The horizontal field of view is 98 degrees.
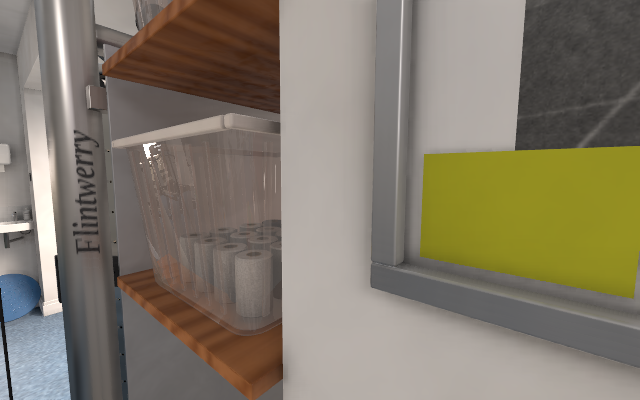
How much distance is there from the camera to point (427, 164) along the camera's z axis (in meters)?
0.157

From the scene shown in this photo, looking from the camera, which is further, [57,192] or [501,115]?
[57,192]

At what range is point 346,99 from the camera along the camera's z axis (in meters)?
0.199

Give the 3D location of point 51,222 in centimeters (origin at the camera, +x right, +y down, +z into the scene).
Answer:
(-282.6, 23.7, 291.3)

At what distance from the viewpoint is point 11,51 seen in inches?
109.89

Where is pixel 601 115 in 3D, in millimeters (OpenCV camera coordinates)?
(114, -34, 112)

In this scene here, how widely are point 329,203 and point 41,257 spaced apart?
397.6cm

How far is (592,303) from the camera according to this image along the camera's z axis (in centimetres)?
11.9

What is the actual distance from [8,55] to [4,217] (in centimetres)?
166.8

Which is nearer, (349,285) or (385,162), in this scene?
(385,162)

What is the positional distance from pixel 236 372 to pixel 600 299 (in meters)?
0.269

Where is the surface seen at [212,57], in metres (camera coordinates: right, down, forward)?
(-0.148, -0.196, 0.382)

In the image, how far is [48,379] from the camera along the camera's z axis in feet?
6.660

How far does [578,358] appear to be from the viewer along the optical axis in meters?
0.129

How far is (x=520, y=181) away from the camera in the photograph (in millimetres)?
130

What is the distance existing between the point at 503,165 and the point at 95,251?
0.645 metres

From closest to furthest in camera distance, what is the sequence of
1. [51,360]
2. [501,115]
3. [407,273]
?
[501,115], [407,273], [51,360]

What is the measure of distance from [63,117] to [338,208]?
21.41 inches

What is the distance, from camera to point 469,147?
0.144 meters

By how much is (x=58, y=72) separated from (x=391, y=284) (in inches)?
24.71

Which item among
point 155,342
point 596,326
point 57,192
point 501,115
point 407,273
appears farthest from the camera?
point 155,342

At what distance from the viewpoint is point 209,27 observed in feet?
0.992

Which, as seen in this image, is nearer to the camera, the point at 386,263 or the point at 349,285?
the point at 386,263
